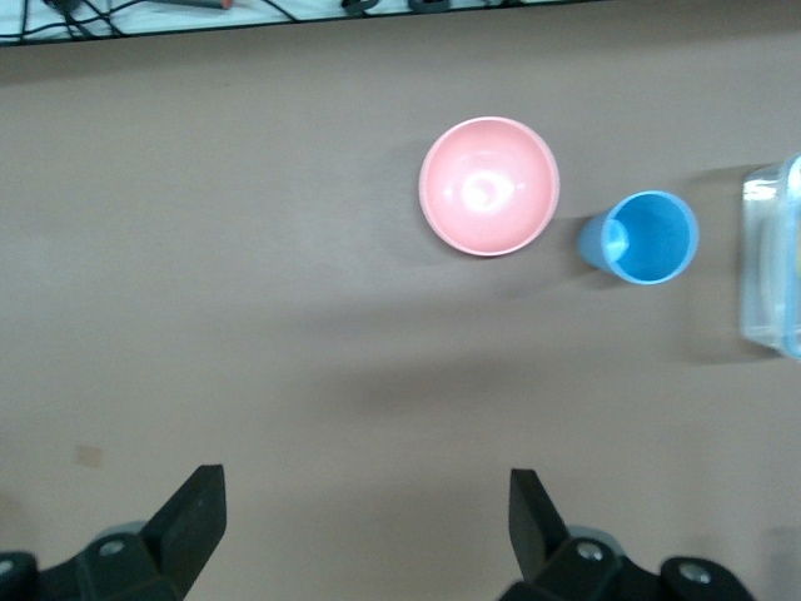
How far forward along the approach axis does the blue cup seen at <650, 237> sit relative to the gripper's fingertips in centimeters? A rough figure will do. Format: JSON

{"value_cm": 34}

Give me the side offset to the pink bowl seen at <489, 187>, measured from the fingertips. In centimeters, please. A rough figure will do. Format: JSON Count right as positive.

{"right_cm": 11}

how far forward along the approach axis is the pink bowl seen at <489, 187> relative to the finger tips
In centimeters, please. A rough figure will do. Format: JSON

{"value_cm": 38}

am i left of the blue cup seen at <650, 237>
Format: JSON

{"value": true}

